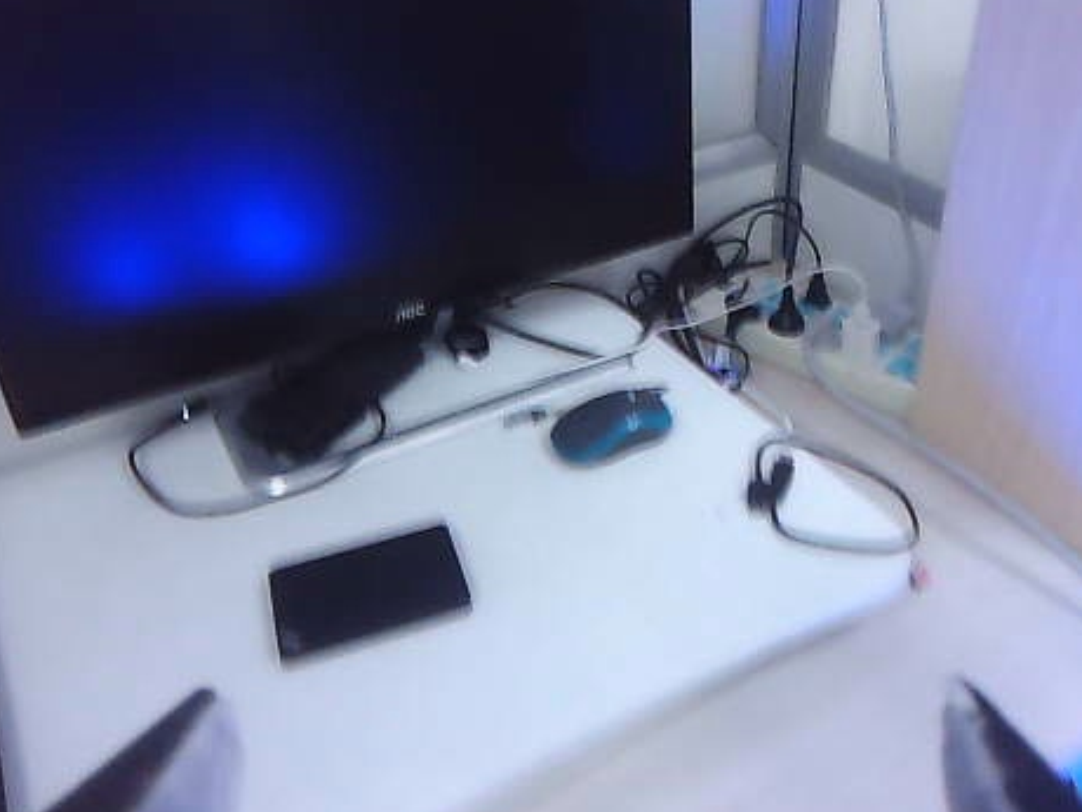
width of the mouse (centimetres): 5.0
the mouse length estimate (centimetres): 9.3
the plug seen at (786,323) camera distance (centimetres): 103.5
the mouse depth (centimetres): 82.4
